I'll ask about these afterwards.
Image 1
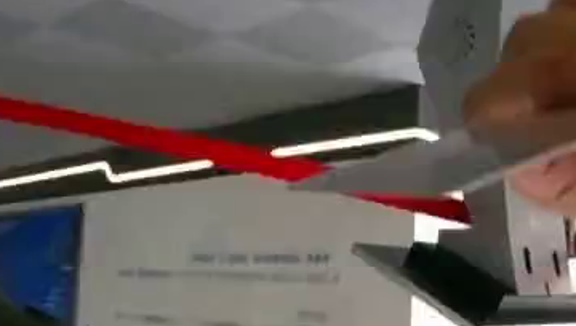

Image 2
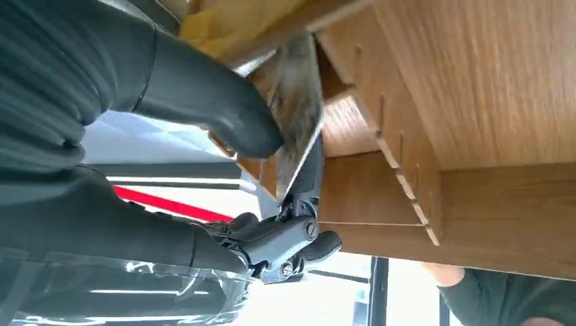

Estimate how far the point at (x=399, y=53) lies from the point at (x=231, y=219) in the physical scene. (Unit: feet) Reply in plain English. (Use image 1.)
A straight line from the point at (x=231, y=219) to the point at (x=399, y=53) would be 5.1 feet long.
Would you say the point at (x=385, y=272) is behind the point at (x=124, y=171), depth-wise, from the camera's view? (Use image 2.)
Nope
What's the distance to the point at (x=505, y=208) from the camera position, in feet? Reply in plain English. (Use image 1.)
The point at (x=505, y=208) appears at a camera distance of 3.7 feet.
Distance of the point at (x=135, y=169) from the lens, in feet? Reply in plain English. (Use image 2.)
In camera coordinates, the point at (x=135, y=169) has a depth of 12.8 feet.
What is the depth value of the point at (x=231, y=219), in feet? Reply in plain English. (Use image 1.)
The depth of the point at (x=231, y=219) is 13.0 feet.
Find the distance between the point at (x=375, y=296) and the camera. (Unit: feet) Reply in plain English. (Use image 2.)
Along the camera's viewing axis, the point at (x=375, y=296) is 9.9 feet out.
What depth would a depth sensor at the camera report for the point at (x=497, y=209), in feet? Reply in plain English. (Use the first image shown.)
Along the camera's viewing axis, the point at (x=497, y=209) is 3.7 feet out.
